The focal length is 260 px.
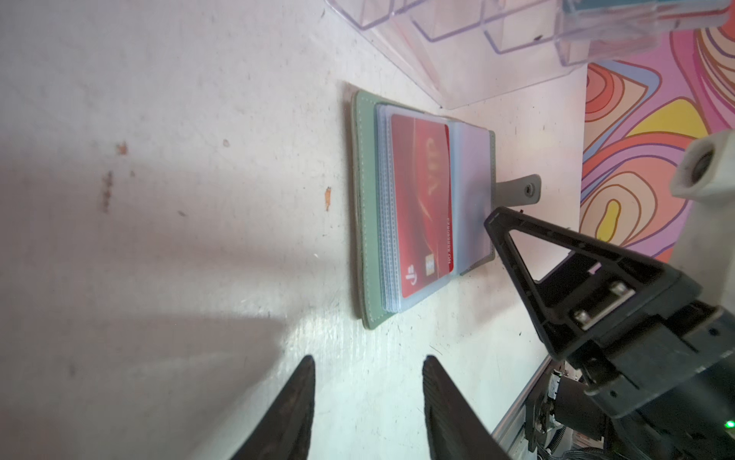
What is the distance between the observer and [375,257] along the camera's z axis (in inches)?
5.05

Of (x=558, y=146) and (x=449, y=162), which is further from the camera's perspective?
(x=558, y=146)

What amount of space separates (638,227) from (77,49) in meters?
0.806

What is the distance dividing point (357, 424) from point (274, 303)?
0.082 meters

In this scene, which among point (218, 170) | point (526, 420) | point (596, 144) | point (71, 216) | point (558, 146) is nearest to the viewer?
point (71, 216)

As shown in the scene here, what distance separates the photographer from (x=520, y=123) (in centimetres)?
28.2

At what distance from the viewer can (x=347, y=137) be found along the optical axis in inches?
4.72

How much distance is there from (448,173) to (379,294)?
0.281 ft

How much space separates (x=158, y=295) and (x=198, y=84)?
0.061 m

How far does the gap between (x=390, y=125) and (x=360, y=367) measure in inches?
4.54

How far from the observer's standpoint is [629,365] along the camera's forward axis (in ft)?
0.429

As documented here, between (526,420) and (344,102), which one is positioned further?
(526,420)

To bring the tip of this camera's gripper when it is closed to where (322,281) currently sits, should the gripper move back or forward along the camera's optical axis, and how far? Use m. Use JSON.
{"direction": "forward", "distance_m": 0.020}

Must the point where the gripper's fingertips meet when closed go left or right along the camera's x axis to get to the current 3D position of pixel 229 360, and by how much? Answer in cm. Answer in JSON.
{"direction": "left", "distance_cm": 4.8}

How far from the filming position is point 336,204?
117mm

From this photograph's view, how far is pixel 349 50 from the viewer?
0.118 metres

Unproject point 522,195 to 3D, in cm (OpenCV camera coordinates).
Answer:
(12.2, -2.3, 20.6)

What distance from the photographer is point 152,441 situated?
76 mm

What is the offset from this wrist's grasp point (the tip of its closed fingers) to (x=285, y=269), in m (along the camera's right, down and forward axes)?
(-0.033, -0.035, 0.008)

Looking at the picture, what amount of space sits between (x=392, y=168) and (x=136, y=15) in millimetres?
99

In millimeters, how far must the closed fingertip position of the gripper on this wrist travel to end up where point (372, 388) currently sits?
55

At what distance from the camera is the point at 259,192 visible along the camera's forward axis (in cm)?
9.4

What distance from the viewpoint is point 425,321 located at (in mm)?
170

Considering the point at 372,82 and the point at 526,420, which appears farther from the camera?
the point at 526,420

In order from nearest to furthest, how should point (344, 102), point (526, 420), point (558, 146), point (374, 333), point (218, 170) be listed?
point (218, 170) < point (344, 102) < point (374, 333) < point (526, 420) < point (558, 146)

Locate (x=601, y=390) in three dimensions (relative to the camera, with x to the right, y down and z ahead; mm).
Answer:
(123, 82, 136)

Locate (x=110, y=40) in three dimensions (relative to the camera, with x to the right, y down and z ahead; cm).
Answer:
(-6.7, -4.5, 6.6)
